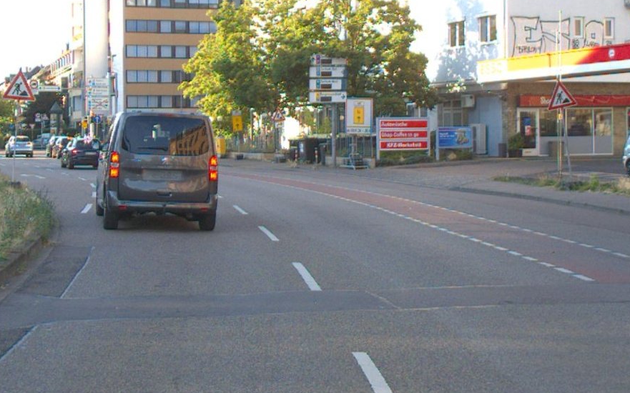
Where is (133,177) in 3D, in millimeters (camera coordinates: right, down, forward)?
(-2849, -282, 18024)

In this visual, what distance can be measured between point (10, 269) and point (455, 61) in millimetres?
48758

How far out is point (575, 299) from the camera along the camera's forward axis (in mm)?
11150

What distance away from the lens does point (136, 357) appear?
8.02m

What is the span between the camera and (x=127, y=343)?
854 centimetres

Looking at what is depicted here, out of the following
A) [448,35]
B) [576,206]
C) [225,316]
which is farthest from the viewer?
[448,35]

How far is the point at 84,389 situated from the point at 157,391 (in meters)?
0.43

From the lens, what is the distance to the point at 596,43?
4574 centimetres

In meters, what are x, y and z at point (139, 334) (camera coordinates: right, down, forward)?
(-1.36, 1.01, 8.92)

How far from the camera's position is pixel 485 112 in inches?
2228

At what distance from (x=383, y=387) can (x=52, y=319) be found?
3471mm

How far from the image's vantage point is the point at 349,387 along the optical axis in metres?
7.17

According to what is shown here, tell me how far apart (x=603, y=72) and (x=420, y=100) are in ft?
28.7

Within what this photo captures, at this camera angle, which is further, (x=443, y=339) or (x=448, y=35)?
(x=448, y=35)

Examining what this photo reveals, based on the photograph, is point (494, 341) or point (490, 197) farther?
point (490, 197)

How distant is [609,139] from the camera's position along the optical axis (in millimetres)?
57075

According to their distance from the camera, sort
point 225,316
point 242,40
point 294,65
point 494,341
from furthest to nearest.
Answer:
point 242,40
point 294,65
point 225,316
point 494,341

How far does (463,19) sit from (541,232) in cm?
4031

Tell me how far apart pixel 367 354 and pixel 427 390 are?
3.83 ft

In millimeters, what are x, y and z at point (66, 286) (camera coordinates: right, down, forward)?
(-2494, 862, 11522)

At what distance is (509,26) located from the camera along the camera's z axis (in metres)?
54.7

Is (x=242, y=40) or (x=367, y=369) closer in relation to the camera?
(x=367, y=369)

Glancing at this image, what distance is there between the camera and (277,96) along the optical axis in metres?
70.6
